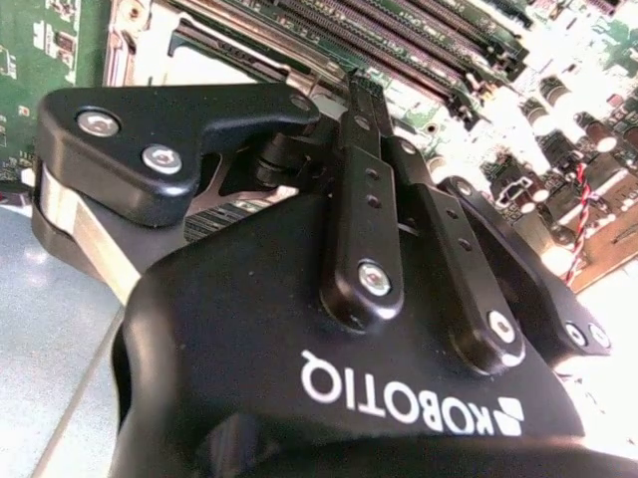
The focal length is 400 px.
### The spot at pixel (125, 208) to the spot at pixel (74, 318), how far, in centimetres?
About 13.1 cm, straight-line.

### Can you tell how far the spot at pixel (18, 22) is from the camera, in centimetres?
The depth is 13.9 cm.

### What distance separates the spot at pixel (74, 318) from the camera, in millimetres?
The spot at pixel (74, 318) sits about 171 mm away.

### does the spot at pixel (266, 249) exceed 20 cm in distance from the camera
no

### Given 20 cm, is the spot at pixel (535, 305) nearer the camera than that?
yes

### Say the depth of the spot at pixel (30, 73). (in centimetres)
It's about 15.1 cm away.

